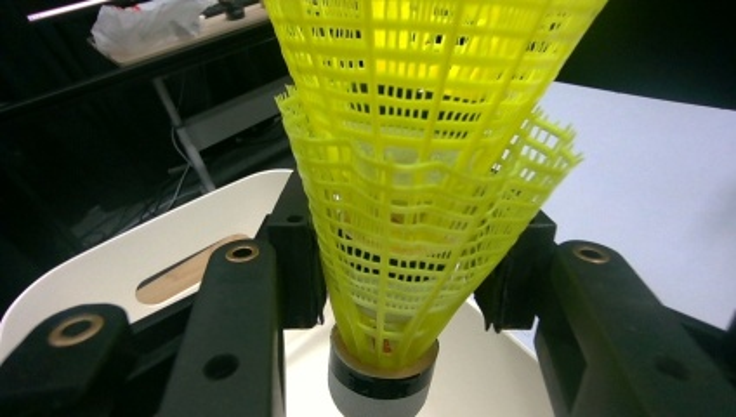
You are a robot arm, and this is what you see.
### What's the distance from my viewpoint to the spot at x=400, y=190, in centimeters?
approx. 6 centimeters

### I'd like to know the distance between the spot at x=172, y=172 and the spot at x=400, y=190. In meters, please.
approx. 1.74 meters

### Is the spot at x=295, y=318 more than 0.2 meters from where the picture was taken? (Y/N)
N

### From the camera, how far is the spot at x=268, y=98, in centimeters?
approx. 176 centimeters

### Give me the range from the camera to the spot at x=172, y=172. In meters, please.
approx. 1.58 meters

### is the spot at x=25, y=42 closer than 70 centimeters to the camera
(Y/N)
N

